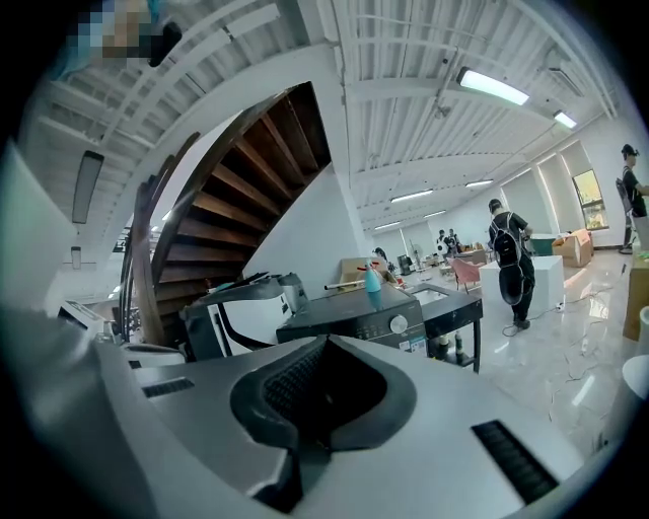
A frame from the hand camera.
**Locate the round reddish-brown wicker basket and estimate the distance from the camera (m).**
The camera can't see the round reddish-brown wicker basket from here.

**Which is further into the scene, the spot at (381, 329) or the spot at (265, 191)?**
the spot at (265, 191)

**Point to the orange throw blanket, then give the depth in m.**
I'd need a view that shows the orange throw blanket, and this one doesn't.

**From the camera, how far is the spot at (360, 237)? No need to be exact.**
about 2.3 m

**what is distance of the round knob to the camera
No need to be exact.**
about 0.5 m

